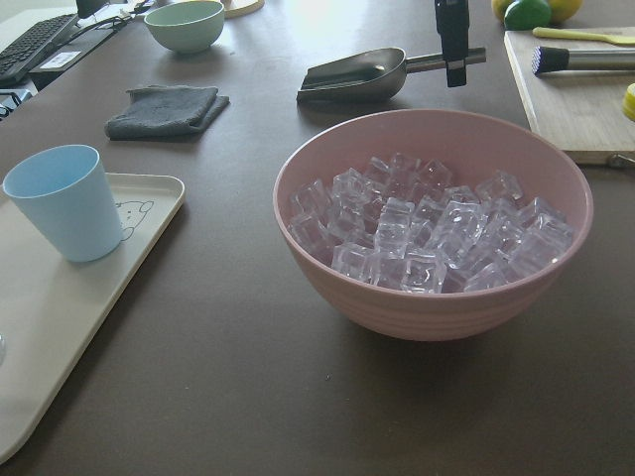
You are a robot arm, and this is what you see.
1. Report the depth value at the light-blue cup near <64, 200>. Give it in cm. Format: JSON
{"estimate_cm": 36.4}
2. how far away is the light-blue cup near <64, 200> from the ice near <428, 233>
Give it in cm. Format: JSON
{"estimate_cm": 28.0}
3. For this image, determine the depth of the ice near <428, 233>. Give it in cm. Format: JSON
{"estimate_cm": 30.9}
